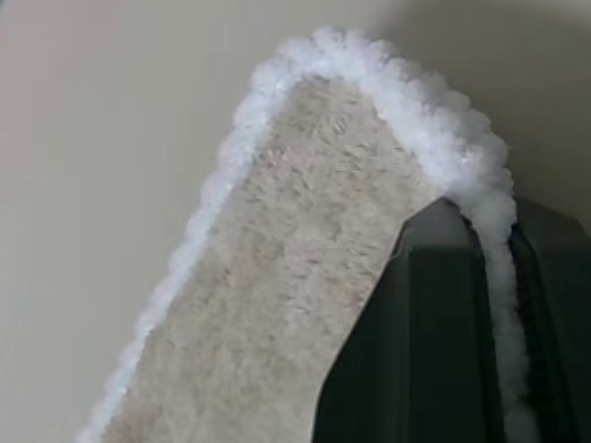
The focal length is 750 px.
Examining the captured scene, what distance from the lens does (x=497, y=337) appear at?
0.241 ft

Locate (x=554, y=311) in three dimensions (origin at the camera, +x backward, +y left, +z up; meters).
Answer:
(-0.068, -0.024, -0.008)

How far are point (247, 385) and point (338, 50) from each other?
5.8 centimetres

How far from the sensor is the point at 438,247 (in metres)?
0.08

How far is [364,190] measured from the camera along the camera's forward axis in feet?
0.36

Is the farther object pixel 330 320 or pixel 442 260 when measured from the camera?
pixel 330 320

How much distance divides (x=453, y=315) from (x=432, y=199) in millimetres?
33

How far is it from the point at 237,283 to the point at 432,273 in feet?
0.21

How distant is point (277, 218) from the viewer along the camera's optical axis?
0.407ft

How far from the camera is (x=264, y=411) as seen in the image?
0.418 feet

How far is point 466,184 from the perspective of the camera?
8.7cm

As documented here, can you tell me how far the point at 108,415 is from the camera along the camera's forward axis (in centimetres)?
16.6

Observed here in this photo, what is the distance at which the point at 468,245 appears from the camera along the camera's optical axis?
7.6cm

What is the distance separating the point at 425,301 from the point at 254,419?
67mm

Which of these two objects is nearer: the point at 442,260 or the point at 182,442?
the point at 442,260

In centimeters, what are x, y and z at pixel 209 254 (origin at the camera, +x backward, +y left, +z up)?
(-13.9, 1.5, -0.6)

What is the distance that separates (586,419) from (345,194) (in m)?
0.06

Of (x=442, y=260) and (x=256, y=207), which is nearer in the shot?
(x=442, y=260)

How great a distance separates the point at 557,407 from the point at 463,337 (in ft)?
0.03

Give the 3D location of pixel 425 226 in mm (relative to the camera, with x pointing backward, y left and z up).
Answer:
(-82, -14, -1)

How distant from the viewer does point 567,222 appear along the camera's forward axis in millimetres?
79
